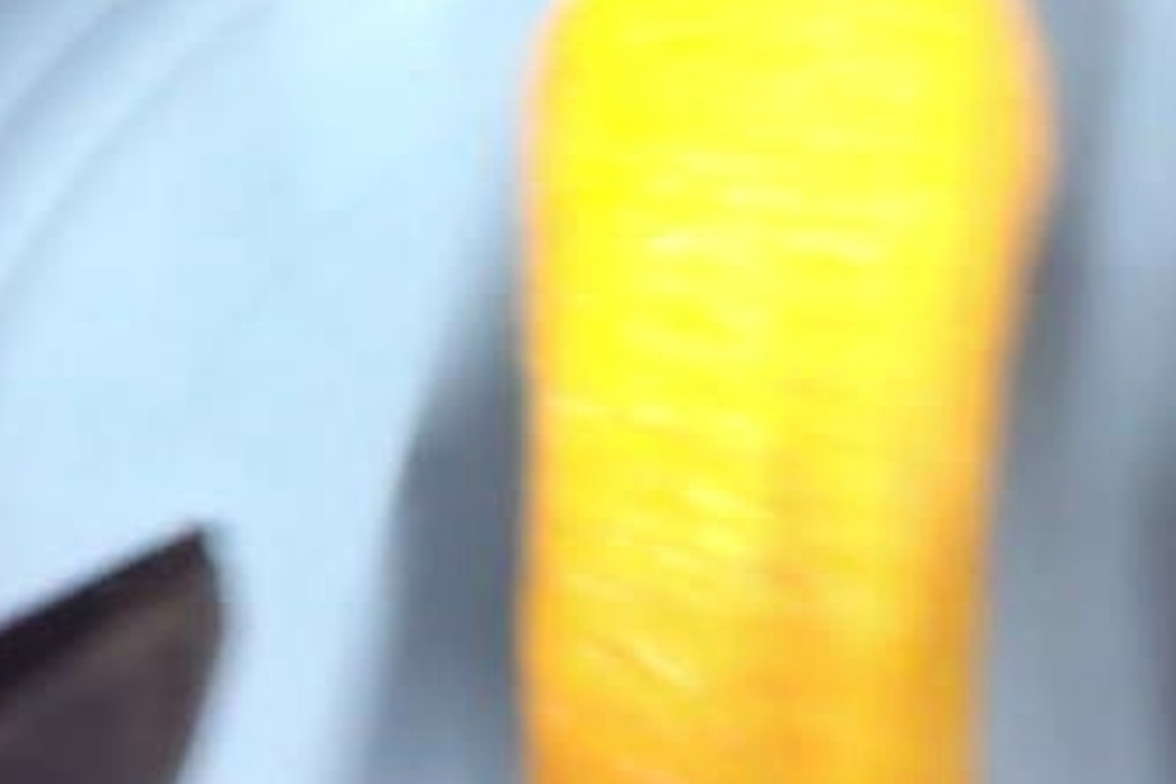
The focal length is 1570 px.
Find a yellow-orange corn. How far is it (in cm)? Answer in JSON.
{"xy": [789, 134], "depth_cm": 11.5}
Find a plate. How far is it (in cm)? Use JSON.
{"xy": [89, 232], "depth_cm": 16.0}
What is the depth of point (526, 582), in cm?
11.6
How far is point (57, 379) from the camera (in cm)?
15.9
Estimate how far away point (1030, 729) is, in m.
0.111
